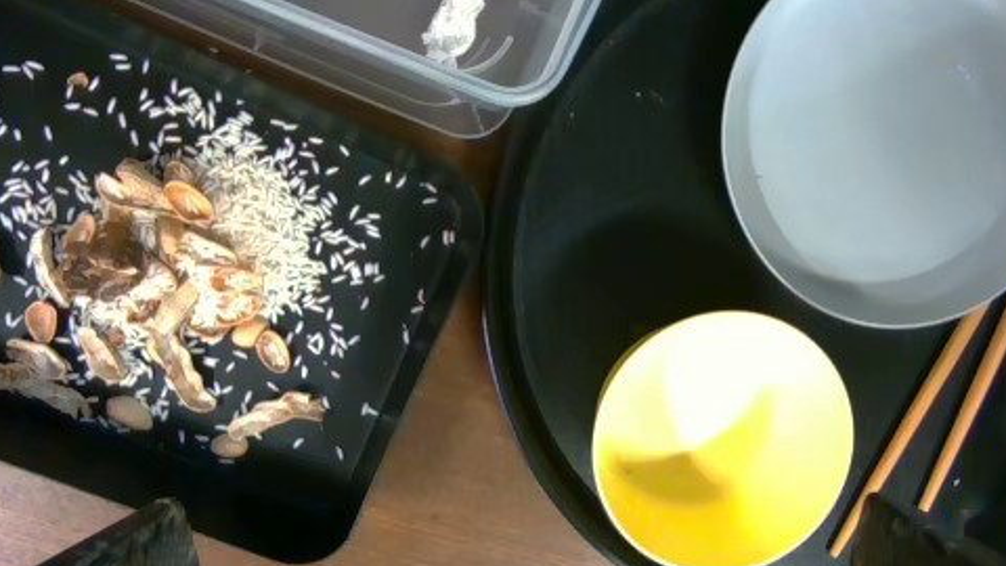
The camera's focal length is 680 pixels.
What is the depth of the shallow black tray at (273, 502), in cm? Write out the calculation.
Real size ≈ 19.4 cm
Edges: (41, 472), (223, 64)
Size in the image = sqrt((223 - 41)^2 + (472 - 64)^2) = 447 px
Distance from the camera = focal length * real size / size in the image = 680 * 19.4 / 447 = 29.5 cm
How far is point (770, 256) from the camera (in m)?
0.330
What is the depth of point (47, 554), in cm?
32.1
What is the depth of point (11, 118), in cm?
29.4
